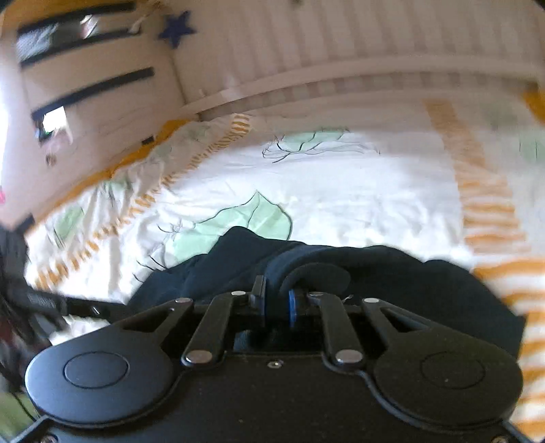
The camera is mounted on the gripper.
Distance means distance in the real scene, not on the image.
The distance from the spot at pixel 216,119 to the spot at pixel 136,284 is 39.6 inches.
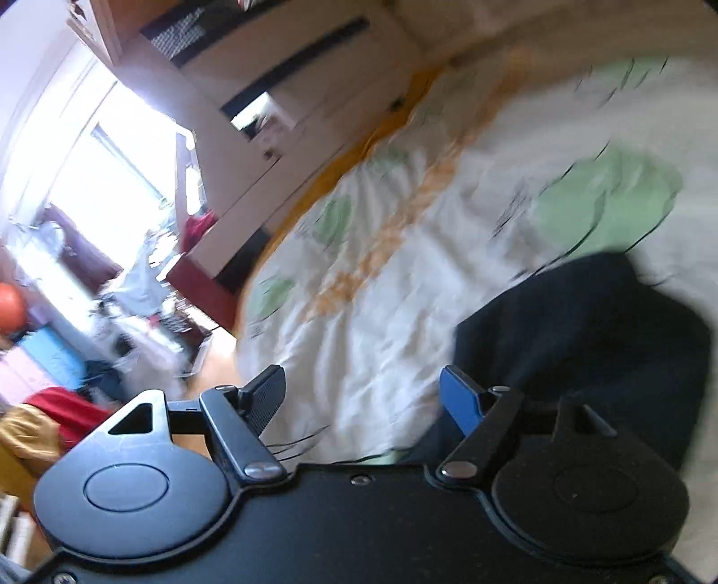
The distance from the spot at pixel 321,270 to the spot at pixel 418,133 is 19.4 inches.
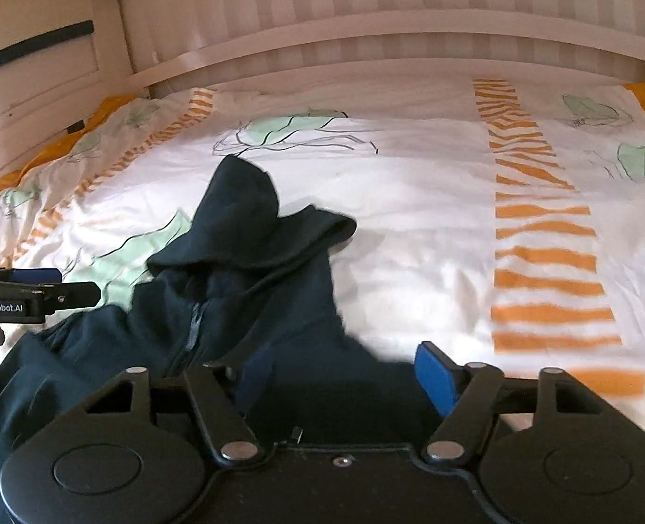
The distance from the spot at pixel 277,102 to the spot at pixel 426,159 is 22.2 inches.
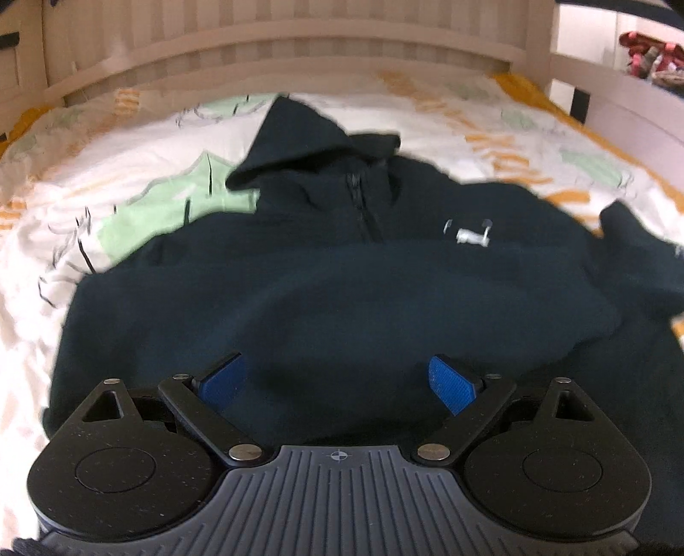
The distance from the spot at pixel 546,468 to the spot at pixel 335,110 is 21.1 inches.
